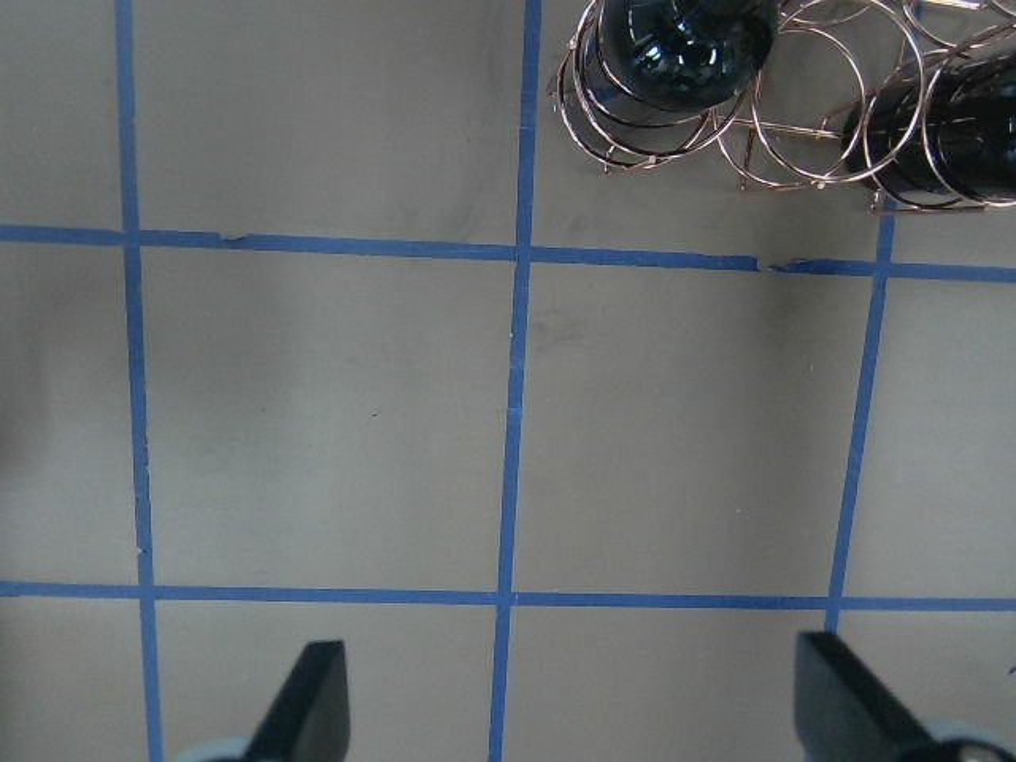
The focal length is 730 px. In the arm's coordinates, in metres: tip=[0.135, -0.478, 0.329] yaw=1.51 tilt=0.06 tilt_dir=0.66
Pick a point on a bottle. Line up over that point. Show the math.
Bottle: pixel (972, 110)
Where the gripper would land: (510, 400)
Error right in the picture ~ 0.209 m
Error up in the picture ~ 0.153 m
Picture right, in the arm's axes = (cos(yaw), sin(yaw)) = (cos(1.51), sin(1.51)) = (0.061, 0.998)
Picture up, in the arm's axes = (-sin(yaw), cos(yaw)) = (-0.998, 0.061)
Move = error right * picture right + error up * picture up = 0.209 * (0.061, 0.998) + 0.153 * (-0.998, 0.061) = (-0.140, 0.218) m
Target = tip + move = (0.135, -0.478) + (-0.140, 0.218) = (-0.005, -0.260) m
Length of the move = sqrt((-0.140)**2 + 0.218**2) = 0.259 m
Lined up to begin with (within 0.02 m)? 0.259 >= 0.02, so no
